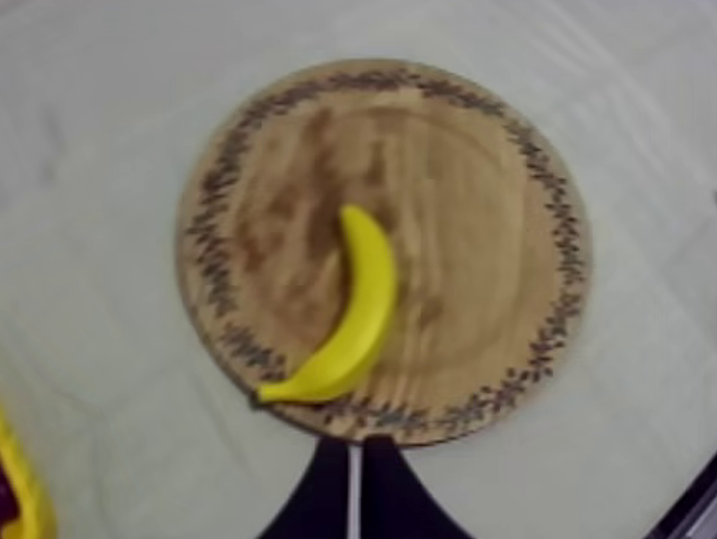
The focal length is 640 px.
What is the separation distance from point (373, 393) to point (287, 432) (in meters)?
0.07

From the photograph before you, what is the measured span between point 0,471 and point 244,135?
1.043 feet

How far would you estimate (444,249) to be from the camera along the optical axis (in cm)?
48.6

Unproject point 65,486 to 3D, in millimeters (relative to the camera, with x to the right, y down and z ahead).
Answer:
(-207, 154, 402)

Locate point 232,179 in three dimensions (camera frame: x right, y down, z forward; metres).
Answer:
(-0.099, -0.070, 0.494)

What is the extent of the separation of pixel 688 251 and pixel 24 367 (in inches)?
21.66

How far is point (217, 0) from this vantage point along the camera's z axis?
1.856 ft

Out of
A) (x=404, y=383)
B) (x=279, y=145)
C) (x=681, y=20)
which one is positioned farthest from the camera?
(x=681, y=20)

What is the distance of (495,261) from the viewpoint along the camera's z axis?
0.48 meters

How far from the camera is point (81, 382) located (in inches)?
17.00

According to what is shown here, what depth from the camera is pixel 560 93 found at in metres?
0.55

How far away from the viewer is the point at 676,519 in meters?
0.42

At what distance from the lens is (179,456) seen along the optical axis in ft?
1.37

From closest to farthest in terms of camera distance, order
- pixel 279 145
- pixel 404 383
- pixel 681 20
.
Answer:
pixel 404 383, pixel 279 145, pixel 681 20

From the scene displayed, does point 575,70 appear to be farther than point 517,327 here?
Yes

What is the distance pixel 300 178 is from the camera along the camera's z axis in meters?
0.50

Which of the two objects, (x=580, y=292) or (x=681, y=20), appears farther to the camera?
(x=681, y=20)

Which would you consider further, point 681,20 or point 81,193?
point 681,20

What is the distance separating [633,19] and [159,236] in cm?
52.3

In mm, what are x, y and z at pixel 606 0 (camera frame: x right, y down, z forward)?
(267, -289, 608)

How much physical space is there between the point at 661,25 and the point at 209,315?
1.806 ft

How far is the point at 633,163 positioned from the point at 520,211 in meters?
0.13

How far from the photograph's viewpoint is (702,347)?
47.3 cm
